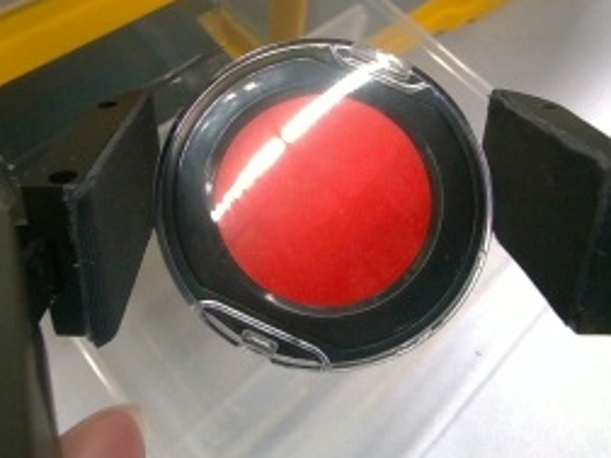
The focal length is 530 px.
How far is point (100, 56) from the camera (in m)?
0.258
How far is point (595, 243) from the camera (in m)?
0.077
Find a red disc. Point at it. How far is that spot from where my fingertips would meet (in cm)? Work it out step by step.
Where the fingertips would meet: pixel (309, 149), depth ≈ 10.8 cm
Red disc: pixel (323, 199), depth ≈ 8.9 cm
Ahead = object depth - fingertip depth = 8.9 - 10.8 = -1.9 cm
Right of the fingertips ≈ 0.2 cm
Down from the fingertips ≈ 0.9 cm
Distance = √(ahead² + right² + down²) = √((-1.9)² + 0.2² + 0.9²) = 2.1 cm
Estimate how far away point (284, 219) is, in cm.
8.9
